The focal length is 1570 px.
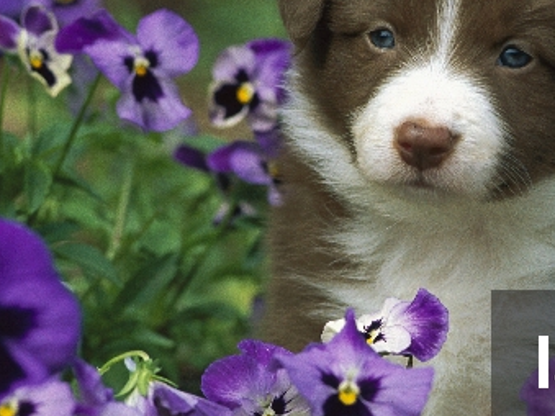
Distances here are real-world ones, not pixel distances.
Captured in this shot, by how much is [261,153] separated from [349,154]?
0.36 m

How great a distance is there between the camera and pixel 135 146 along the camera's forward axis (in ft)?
12.5

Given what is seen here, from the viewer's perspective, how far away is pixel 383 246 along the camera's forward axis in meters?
3.18

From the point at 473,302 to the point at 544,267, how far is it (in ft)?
0.50

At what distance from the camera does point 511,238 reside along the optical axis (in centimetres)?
311

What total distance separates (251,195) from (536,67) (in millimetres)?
830

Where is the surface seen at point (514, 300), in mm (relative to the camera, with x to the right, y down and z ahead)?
(462, 181, 3028)

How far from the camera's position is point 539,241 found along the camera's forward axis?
309 cm

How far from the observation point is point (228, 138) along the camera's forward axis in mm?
5107

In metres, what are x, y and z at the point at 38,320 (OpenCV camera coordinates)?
(-0.28, 0.13, 1.91)

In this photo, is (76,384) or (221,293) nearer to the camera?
(76,384)

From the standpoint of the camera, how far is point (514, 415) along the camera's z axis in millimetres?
2989

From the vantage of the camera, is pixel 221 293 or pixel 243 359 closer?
pixel 243 359

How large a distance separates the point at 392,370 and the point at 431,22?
986 millimetres

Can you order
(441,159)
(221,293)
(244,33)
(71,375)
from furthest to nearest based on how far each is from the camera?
(244,33) → (221,293) → (441,159) → (71,375)

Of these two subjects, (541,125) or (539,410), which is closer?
(539,410)

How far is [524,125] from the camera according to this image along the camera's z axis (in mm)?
2980

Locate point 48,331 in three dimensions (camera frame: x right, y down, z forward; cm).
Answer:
(-27, 15, 191)

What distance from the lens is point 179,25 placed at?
123 inches

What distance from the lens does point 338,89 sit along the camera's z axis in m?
3.15

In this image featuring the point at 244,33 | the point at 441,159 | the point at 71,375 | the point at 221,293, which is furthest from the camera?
the point at 244,33

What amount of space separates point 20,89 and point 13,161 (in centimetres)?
296

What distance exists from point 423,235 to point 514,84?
380mm
